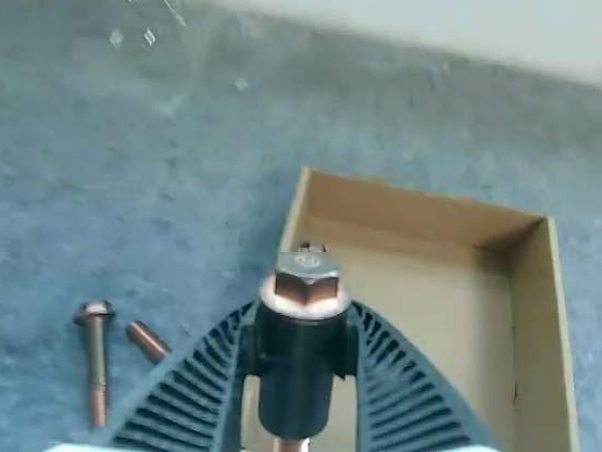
Tell me the distance between the spot at (552, 292) and the spot at (178, 430). (Unit: metres) Round it.
0.23
does the spot at (178, 430) exceed 0.06 m in distance from the camera
Answer yes or no.
Yes.
The spot at (579, 316) is how far from the camera? (Unit: metres) Round it.
0.31
For the log: distance between the spot at (71, 101) and the spot at (579, 316)? (Unit: metres) Round it.
0.38
How far away does the spot at (552, 292) sit from the point where this was shot? (Unit: metres) Round it.
0.26
